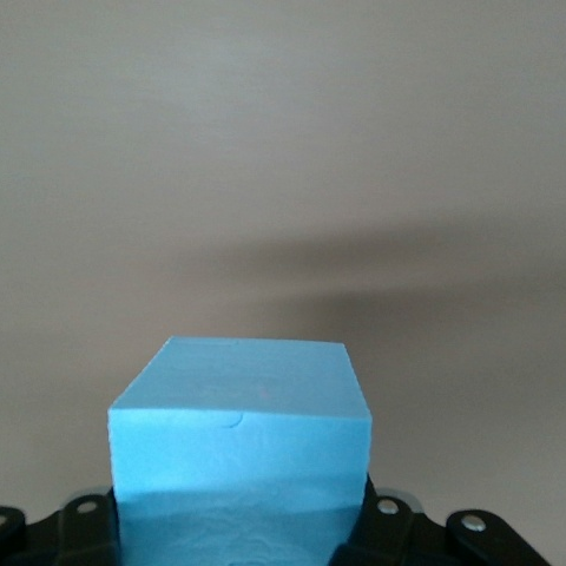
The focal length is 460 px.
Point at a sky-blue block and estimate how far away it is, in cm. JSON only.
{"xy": [241, 435], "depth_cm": 10.7}
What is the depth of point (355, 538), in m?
0.101
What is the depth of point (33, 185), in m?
0.340
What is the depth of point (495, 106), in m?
0.320
